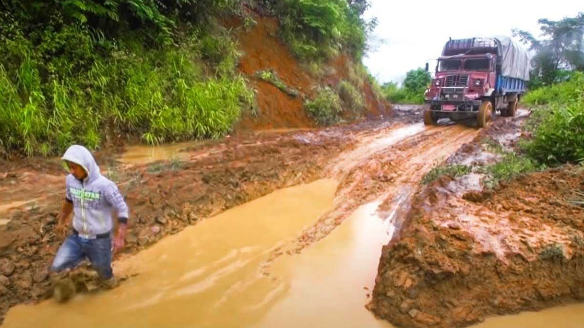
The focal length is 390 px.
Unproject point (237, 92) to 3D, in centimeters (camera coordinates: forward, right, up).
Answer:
(1048, -145, 191)

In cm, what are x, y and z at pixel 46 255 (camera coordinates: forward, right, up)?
(403, -251, -94)

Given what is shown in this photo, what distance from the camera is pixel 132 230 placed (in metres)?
4.62

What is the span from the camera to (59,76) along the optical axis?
7723mm

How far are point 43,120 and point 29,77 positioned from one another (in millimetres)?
1040

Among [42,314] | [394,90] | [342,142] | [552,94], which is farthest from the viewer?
[394,90]

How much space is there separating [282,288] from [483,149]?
661cm

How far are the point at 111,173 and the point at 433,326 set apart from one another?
501cm

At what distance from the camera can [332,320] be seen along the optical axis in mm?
3361

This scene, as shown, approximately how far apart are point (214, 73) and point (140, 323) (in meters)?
8.44

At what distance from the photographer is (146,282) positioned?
3861mm

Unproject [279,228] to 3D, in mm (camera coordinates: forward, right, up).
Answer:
(5117, -162, -842)

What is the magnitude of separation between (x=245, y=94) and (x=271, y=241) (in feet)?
21.9

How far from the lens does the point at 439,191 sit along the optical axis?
5375mm

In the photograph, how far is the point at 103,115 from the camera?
793cm

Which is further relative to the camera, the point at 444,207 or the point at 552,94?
the point at 552,94

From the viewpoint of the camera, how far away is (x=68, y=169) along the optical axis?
330cm

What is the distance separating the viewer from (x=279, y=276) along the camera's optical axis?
3995 millimetres

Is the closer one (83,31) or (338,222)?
(338,222)

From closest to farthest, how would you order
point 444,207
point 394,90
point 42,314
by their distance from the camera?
1. point 42,314
2. point 444,207
3. point 394,90

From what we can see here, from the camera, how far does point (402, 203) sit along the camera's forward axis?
19.4ft

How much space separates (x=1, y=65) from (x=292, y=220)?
5.95 m

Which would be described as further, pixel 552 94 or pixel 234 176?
pixel 552 94
